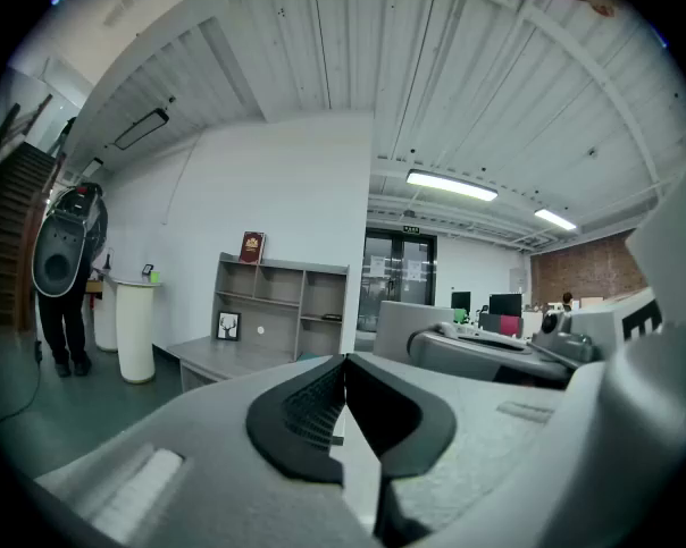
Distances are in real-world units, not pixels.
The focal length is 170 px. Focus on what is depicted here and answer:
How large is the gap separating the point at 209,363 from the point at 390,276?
324.6 centimetres

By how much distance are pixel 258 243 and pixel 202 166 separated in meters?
1.260

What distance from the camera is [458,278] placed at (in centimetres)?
335.1

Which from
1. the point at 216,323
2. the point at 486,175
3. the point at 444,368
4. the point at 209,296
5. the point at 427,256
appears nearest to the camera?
the point at 444,368

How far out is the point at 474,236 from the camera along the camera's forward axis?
10.414ft

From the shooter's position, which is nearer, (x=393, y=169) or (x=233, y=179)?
(x=233, y=179)

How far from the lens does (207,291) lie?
115.2 cm

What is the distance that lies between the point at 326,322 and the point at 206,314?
0.968 m

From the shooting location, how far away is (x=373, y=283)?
346.0 cm

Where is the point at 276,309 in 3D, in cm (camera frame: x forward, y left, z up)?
(110.7, 44.8, -23.8)

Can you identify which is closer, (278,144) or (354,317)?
(354,317)

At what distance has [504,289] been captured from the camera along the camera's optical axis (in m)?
3.239

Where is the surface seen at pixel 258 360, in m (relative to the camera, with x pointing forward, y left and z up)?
(0.874, 0.487, -0.495)

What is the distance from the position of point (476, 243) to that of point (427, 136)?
307.1cm

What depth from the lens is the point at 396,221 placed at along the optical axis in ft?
10.449

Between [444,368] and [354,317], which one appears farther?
[354,317]

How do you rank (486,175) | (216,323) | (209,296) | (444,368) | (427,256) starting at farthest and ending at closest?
1. (427,256)
2. (486,175)
3. (209,296)
4. (216,323)
5. (444,368)

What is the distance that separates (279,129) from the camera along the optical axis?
4.221ft

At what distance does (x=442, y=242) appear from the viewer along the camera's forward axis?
11.357 feet

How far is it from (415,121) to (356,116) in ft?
2.073

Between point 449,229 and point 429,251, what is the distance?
24.82 inches

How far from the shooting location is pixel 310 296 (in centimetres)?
110.4

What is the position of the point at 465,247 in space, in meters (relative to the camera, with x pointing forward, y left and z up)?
(3.414, -2.813, 0.601)
